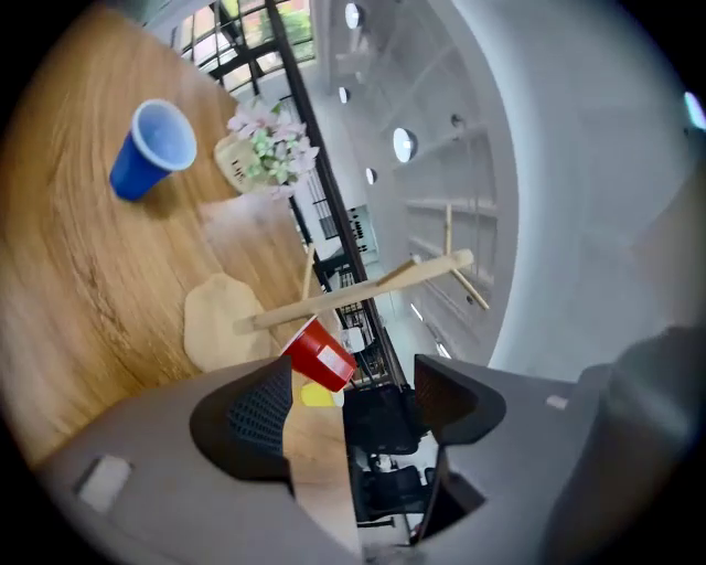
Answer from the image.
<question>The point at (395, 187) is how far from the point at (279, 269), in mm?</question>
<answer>They're about 6800 millimetres apart.</answer>
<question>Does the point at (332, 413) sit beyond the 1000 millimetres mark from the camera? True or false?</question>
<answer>false</answer>
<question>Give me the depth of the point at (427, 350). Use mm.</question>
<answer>About 6119 millimetres from the camera.</answer>
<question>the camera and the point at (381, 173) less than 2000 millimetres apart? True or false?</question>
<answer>false</answer>
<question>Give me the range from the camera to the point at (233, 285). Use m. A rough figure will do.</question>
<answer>Maybe 0.22 metres.</answer>
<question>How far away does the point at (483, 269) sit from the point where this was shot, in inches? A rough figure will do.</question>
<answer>About 125 inches from the camera.</answer>
